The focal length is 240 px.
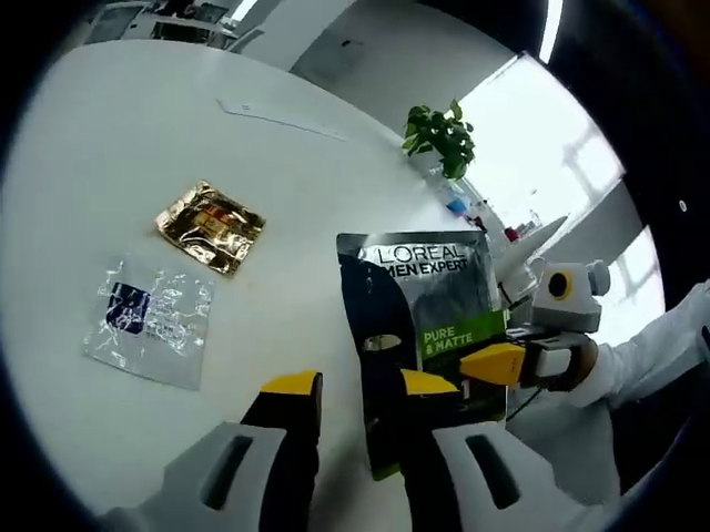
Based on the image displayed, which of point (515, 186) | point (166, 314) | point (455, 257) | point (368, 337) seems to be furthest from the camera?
point (515, 186)

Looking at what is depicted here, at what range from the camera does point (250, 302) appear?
12.4 centimetres

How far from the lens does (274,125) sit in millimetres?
280

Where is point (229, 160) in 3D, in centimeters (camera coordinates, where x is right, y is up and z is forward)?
(-12.0, 9.7, 17.6)

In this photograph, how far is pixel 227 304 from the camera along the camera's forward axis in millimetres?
113

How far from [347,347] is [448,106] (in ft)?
8.702

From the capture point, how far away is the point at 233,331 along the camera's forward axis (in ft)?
0.349

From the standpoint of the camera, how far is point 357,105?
2.302 metres

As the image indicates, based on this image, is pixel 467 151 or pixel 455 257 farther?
pixel 467 151

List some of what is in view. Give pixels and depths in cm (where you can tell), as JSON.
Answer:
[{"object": "gold foil sachet", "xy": [211, 224], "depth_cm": 13.0}, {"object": "white table", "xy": [134, 144]}, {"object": "potted plant", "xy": [438, 135], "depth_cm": 80.2}]

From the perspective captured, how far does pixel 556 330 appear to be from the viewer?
16.0cm

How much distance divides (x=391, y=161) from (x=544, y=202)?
2152 millimetres

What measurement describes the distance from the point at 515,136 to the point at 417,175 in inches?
75.38

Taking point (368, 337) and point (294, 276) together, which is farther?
point (294, 276)

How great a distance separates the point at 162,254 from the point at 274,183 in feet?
0.434

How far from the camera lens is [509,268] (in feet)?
0.656

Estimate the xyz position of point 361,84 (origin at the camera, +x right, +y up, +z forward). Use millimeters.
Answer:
(14, 2156, 2188)

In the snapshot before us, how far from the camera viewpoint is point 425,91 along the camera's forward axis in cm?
195.4
